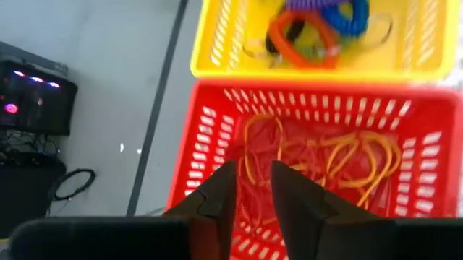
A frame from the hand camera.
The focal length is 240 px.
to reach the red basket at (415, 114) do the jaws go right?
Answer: Yes.
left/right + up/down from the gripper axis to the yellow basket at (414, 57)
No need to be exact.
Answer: 11 centimeters right, then 5 centimeters up.
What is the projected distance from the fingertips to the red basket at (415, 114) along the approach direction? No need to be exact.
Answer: 3 centimeters.
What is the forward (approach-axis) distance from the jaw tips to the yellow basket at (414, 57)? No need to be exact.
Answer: 6 centimeters.
